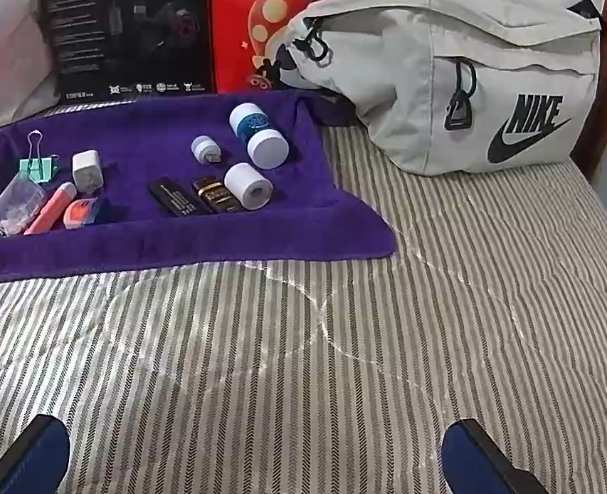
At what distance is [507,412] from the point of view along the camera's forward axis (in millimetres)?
250

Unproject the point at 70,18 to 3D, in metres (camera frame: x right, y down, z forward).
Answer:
(-0.271, -0.288, 0.425)

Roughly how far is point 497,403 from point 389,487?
0.095 metres

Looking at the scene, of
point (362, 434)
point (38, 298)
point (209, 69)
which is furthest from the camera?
point (209, 69)

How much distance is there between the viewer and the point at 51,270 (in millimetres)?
297

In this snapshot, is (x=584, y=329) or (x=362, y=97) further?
(x=362, y=97)

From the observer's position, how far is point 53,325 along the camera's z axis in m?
0.272

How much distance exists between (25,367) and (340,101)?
1.301 ft

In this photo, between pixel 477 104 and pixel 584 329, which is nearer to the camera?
pixel 584 329

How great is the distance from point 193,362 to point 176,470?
72 mm

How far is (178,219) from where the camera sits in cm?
30.3

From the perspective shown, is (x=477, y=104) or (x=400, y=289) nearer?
(x=400, y=289)

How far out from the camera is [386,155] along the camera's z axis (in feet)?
1.472

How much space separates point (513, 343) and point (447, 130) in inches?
7.75

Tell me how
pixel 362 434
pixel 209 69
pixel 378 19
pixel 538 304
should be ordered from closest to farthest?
pixel 362 434
pixel 538 304
pixel 378 19
pixel 209 69

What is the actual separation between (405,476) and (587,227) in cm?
34.6

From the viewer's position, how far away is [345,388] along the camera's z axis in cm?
25.8

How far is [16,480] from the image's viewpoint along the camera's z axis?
0.068 metres

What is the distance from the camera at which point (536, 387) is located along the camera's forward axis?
0.265 metres

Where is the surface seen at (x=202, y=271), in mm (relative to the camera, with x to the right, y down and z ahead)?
(-75, 18, 317)

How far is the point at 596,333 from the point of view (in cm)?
30.3

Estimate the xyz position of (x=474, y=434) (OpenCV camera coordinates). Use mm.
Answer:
(43, 45, 95)

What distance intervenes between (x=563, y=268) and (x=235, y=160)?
12.85 inches
